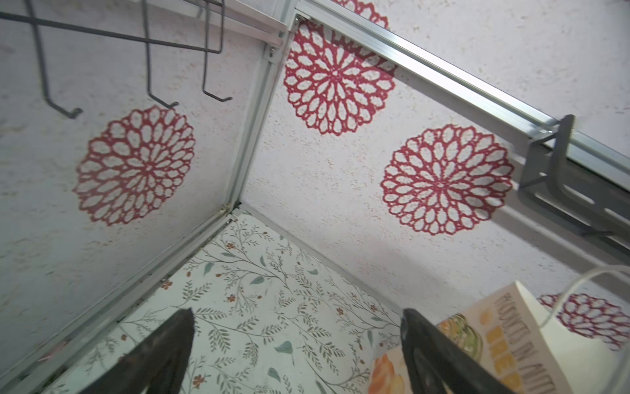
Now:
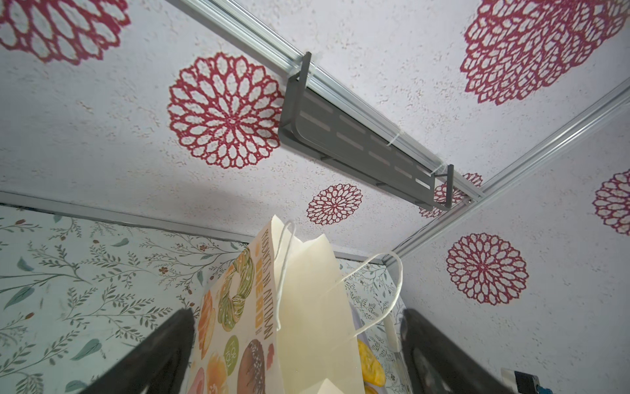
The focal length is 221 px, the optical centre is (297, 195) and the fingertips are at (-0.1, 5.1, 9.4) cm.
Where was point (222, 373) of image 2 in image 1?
out of view
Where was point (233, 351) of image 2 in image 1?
out of view
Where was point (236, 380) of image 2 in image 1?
out of view
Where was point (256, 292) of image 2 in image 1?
[494, 366]
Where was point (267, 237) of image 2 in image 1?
[510, 302]
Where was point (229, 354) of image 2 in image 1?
out of view
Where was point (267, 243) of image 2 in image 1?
[511, 309]
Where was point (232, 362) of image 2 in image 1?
out of view
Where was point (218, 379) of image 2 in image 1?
out of view
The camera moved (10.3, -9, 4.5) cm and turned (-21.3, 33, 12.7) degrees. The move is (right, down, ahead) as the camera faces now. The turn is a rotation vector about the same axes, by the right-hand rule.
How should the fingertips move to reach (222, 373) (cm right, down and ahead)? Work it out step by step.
Match in image 1: out of view, so can't triangulate
Depth by eye ~ 27.3 cm
Right of the camera ~ -9.2 cm
Down from the camera ~ 20.7 cm
From the fingertips = (right, down, depth) - fingertips = (-9.2, 20.7, 27.3) - (-0.1, 5.1, 9.4) = (-9.1, 15.6, 17.9) cm
If I closed now, would that point be between the fingertips? no
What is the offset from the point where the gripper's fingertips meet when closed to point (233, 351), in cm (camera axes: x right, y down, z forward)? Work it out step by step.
Match in image 1: out of view, so can't triangulate
Depth by eye ~ 27.0 cm
Right of the camera ~ -7.7 cm
Down from the camera ~ 17.9 cm
From the fingertips = (right, down, depth) - fingertips = (-7.7, 17.9, 27.0) - (-0.1, 5.1, 9.4) = (-7.6, 12.8, 17.6) cm
If I closed now, would that point be between the fingertips? no
